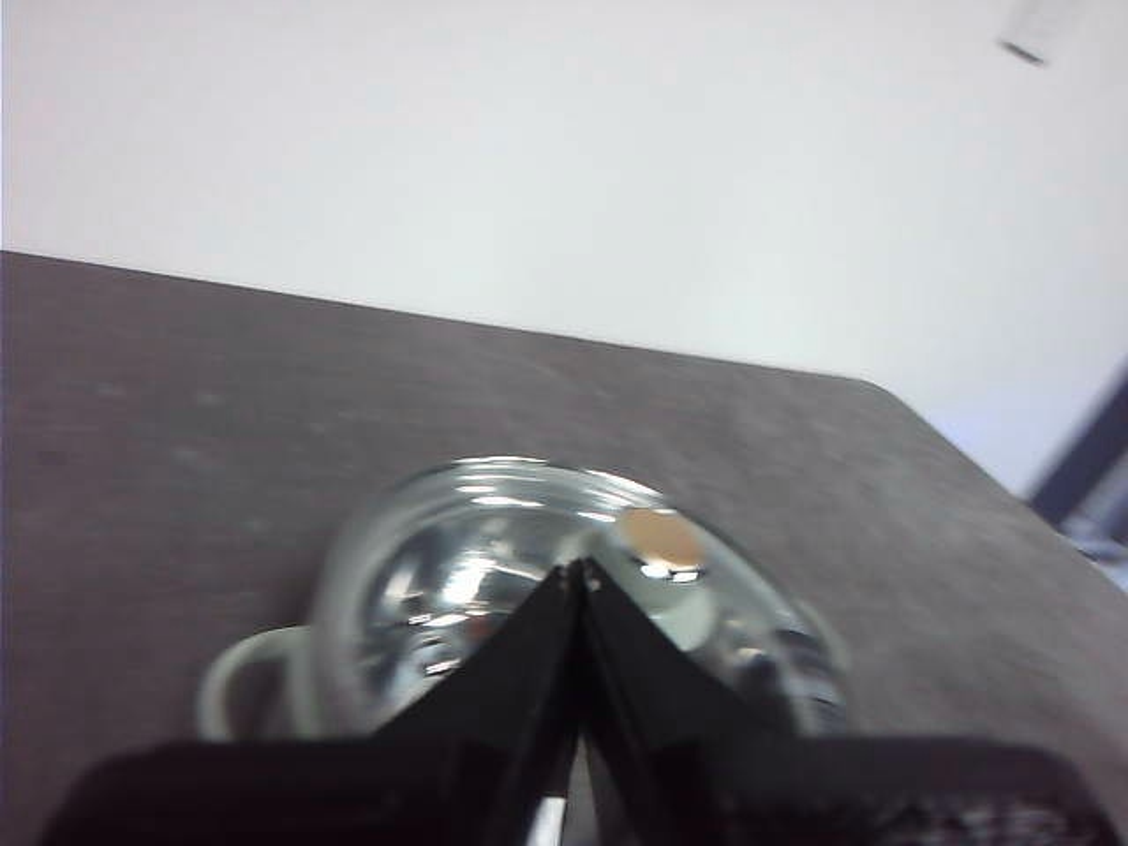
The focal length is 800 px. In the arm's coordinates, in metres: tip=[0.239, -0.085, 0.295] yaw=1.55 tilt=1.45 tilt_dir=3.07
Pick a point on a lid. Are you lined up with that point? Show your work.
Lid: at (467, 543)
Going straight down, the gripper lands: below the image
Offset right in the image ≈ 0.001 m
Offset up in the image ≈ 0.199 m
Image right, in the arm's axes = (cos(yaw), sin(yaw)) = (cos(1.55), sin(1.55)) = (0.021, 1.000)
Image up, in the arm's axes = (-sin(yaw), cos(yaw)) = (-1.000, 0.021)
Move = offset right × image right + offset up × image up = 0.001 × (0.021, 1.000) + 0.199 × (-1.000, 0.021) = (-0.199, 0.005) m
Goal = tip + move = (0.239, -0.085) + (-0.199, 0.005) = (0.040, -0.080) m
Length of the move = √((-0.199)² + 0.005²) = 0.199 m
Lined up (within 0.02 m)? 0.199 ≥ 0.02, so no
